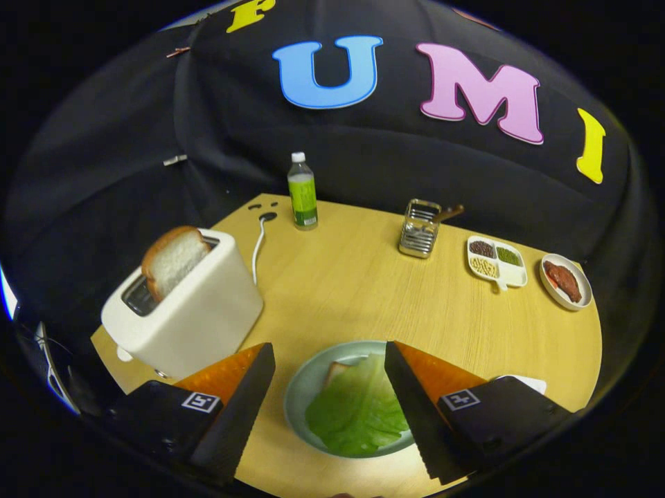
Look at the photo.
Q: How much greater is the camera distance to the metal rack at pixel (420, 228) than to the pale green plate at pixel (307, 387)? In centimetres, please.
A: ~20.7 centimetres.
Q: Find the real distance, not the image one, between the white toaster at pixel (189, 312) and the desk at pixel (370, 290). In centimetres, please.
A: ~29.6 centimetres.
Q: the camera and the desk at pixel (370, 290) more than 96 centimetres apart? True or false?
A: False.
